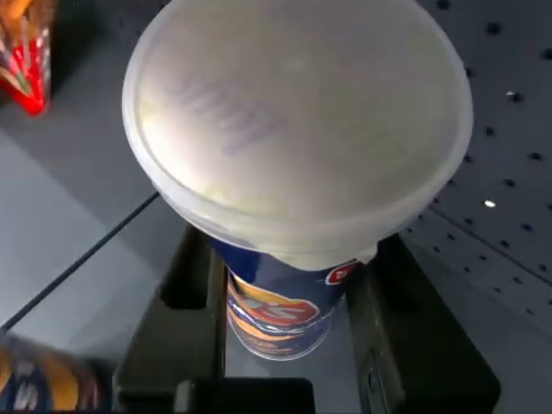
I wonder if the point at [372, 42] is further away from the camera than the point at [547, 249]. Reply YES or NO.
NO
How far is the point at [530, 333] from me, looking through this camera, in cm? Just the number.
30.1
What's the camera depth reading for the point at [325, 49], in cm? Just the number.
7.5
